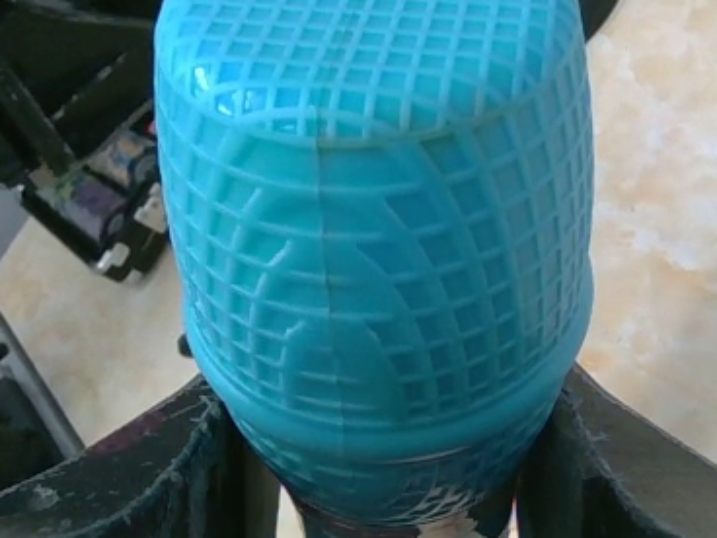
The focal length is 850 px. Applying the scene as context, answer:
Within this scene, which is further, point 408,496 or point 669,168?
point 669,168

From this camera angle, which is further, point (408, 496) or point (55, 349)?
point (55, 349)

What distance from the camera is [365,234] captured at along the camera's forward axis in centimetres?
6.6

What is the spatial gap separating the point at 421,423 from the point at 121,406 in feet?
1.682

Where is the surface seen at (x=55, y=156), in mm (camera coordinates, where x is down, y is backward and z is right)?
(-42, -323, -113)

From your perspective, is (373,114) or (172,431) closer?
(373,114)

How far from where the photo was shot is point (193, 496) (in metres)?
0.079

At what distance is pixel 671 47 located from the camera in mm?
386

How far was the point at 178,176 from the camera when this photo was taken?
2.90 inches

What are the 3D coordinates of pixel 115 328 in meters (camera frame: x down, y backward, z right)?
(0.041, -0.605, -0.167)

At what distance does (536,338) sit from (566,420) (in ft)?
0.073

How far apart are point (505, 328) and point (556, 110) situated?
0.020 meters

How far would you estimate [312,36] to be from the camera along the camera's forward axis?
0.065 metres

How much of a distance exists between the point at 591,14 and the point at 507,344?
0.383m

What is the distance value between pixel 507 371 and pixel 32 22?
27.7cm

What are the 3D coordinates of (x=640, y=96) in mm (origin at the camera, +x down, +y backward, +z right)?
(-82, -387, 134)

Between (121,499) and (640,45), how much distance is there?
383 millimetres

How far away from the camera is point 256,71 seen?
6.3 cm

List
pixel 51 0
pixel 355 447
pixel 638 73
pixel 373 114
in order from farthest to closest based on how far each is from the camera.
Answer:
pixel 638 73 → pixel 51 0 → pixel 355 447 → pixel 373 114

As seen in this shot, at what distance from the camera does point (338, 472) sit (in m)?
0.086

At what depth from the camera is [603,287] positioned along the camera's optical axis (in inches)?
14.08

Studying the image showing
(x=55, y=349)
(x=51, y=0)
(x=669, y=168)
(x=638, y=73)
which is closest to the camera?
(x=51, y=0)

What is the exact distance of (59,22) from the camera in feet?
1.017
